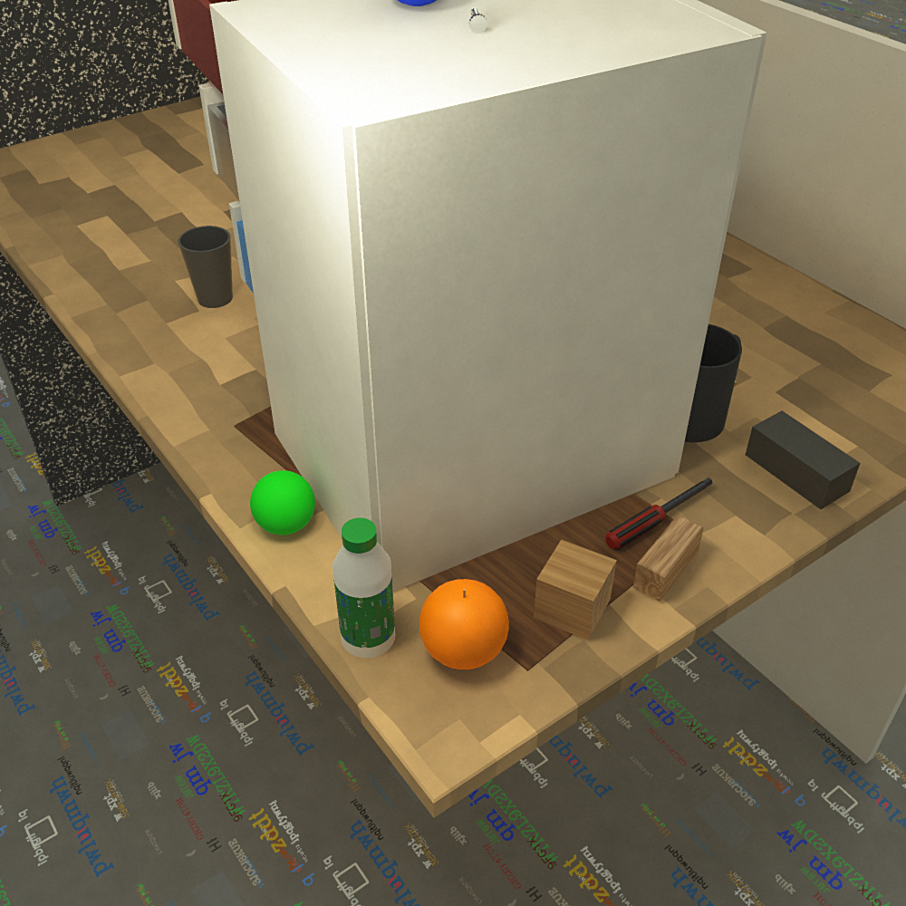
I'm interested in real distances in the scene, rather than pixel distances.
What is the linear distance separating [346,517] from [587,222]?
37.7cm

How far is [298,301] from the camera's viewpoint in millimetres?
913

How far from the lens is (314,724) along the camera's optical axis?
181.7 centimetres

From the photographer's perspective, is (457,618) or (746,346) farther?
(746,346)

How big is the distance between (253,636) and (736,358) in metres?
1.19

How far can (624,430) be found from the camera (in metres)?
1.03

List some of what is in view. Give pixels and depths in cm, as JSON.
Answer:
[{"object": "screwdriver", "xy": [649, 518], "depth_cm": 105.2}, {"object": "cup", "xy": [208, 264], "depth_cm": 132.6}]

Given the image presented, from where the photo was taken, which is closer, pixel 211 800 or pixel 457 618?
pixel 457 618

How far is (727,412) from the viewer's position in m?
1.17

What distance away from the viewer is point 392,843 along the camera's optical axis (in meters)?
1.65

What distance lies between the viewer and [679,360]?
100.6 centimetres

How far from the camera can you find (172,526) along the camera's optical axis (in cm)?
218.2

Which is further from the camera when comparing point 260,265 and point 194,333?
point 194,333

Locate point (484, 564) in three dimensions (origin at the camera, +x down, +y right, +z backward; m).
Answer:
(0.113, 0.032, -1.031)

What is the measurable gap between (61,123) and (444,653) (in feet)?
4.42

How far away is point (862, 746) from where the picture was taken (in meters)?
1.75

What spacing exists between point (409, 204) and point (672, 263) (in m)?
0.29

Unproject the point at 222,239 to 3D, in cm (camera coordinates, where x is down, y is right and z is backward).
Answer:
(-28.6, -30.9, -136.3)
